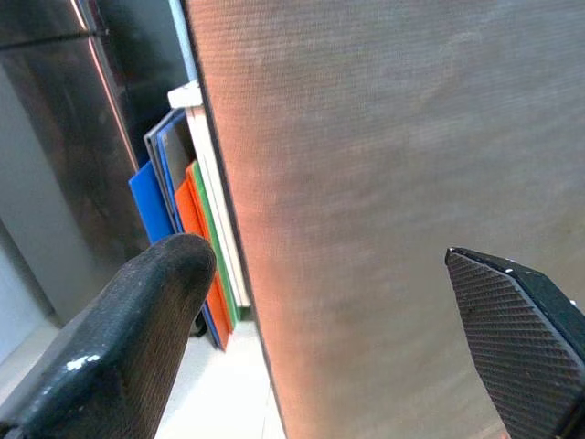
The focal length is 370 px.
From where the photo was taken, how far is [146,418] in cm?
6.8

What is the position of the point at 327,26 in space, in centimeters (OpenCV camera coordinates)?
(1.1, -6.8, 13.1)

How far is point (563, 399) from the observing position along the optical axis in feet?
0.20

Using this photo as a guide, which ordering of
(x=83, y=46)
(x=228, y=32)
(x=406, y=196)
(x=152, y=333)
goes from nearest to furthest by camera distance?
(x=152, y=333) < (x=228, y=32) < (x=406, y=196) < (x=83, y=46)

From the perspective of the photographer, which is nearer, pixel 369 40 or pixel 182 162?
pixel 369 40

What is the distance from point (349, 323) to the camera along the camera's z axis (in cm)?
19.3

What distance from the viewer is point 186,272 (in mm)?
85

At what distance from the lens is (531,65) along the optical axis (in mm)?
168

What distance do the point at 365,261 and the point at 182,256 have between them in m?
0.11

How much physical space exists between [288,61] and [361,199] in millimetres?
65

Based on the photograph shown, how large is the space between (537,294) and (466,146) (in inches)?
4.62

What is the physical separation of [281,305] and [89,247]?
1.00 m

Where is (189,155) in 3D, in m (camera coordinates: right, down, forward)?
(-0.274, -0.165, 0.960)

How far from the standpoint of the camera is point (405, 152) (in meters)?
0.16

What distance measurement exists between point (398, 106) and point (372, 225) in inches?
2.10

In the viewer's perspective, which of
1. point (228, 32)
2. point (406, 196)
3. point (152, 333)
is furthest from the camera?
point (406, 196)

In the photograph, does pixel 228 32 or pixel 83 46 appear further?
pixel 83 46

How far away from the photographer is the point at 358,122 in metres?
0.15

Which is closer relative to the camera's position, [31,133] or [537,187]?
[537,187]

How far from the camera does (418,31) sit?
5.63 inches

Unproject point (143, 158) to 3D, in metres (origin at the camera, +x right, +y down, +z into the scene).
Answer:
(-0.368, -0.145, 0.894)

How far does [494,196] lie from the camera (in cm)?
19.4

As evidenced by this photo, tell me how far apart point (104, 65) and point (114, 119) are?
0.368ft
